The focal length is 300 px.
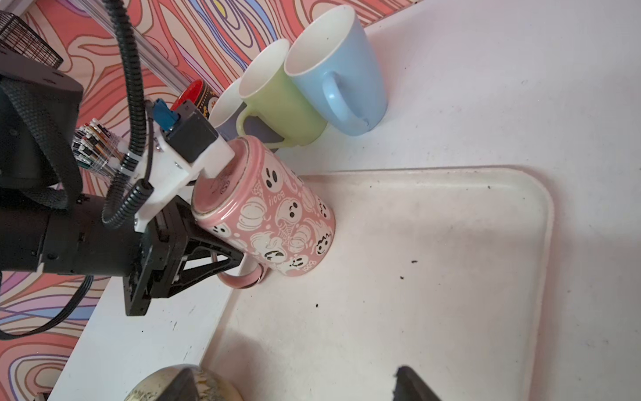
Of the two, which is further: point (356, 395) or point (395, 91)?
point (395, 91)

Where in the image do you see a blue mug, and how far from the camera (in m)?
(337, 71), 0.279 m

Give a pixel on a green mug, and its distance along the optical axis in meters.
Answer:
(278,104), 0.344 meters

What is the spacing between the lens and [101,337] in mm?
481

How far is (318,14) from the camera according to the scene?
1.703ft

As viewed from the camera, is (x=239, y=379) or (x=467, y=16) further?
(x=467, y=16)

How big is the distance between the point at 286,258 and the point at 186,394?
0.190 metres

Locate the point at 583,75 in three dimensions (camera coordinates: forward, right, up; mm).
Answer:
(248, 194, 86)

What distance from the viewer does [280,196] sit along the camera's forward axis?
0.811ft

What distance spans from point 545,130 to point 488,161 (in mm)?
40

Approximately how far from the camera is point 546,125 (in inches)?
9.57

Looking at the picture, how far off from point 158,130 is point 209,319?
0.246m

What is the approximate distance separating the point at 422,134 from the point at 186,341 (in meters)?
0.355

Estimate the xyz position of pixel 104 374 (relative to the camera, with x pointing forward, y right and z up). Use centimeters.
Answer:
(42.0, -34.2, -25.8)

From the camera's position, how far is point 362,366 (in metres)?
0.222

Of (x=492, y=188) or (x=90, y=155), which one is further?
(x=90, y=155)

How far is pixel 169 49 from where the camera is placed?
700 mm

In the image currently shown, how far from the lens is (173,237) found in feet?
0.664

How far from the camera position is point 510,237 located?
21.4 centimetres
